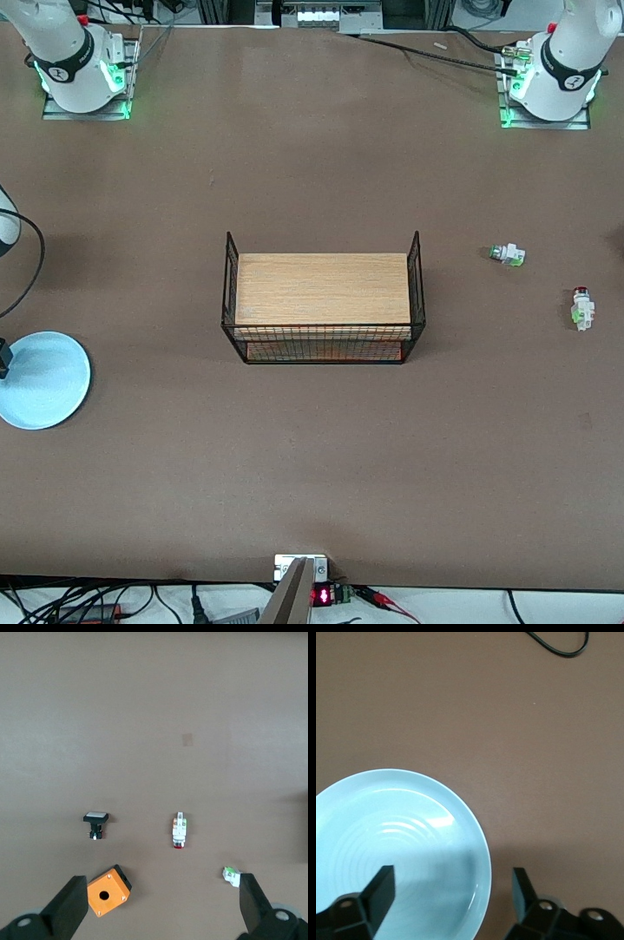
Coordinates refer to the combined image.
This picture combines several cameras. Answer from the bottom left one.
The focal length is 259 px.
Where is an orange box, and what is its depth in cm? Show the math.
Location: (108, 890)
Opposite edges: (98, 877), (117, 906)
Apparent size = sqrt((117 - 98)^2 + (906 - 877)^2) = 35 px
Physical size ≈ 7.6 cm
Distance = focal length * physical size / apparent size = 259 * 7.6 / 35 = 56.2 cm
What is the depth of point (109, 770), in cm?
61.2
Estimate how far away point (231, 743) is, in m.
0.61
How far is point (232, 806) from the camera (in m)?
0.62
